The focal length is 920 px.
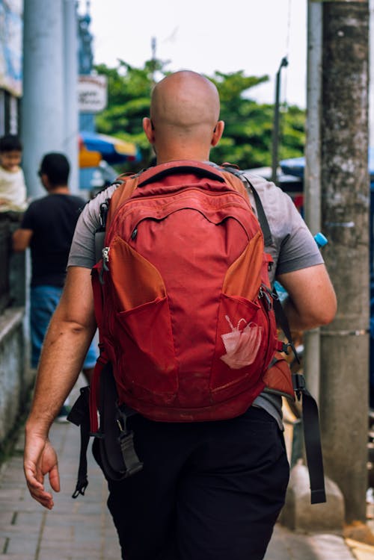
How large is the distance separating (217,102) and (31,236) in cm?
429

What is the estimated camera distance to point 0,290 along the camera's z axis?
22.8ft

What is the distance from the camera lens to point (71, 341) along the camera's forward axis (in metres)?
2.62

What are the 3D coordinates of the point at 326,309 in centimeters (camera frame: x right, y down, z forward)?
(40, 9, 265)

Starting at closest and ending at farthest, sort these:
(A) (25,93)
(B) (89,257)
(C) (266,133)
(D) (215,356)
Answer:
(D) (215,356), (B) (89,257), (A) (25,93), (C) (266,133)

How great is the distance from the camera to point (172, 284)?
2.18 metres

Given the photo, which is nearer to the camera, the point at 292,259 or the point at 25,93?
the point at 292,259

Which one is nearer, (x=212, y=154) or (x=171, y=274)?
(x=171, y=274)

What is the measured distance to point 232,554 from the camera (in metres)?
2.40

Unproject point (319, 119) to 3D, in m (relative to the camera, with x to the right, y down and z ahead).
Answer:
(0.68, -0.82, 4.70)

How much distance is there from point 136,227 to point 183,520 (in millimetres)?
798

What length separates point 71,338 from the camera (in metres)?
2.63

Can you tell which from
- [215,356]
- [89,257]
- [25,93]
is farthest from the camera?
[25,93]

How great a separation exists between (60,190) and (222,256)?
4.86 m

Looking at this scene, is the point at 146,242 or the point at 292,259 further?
the point at 292,259

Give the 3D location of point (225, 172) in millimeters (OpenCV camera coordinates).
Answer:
(106, -296, 2529)

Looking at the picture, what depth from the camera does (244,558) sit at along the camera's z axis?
7.95ft

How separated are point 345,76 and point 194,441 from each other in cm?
278

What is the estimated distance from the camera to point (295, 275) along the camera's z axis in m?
2.63

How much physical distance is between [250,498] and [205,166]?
89cm

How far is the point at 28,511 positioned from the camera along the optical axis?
499cm

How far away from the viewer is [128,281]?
226cm

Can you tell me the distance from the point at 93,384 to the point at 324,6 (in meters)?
2.89
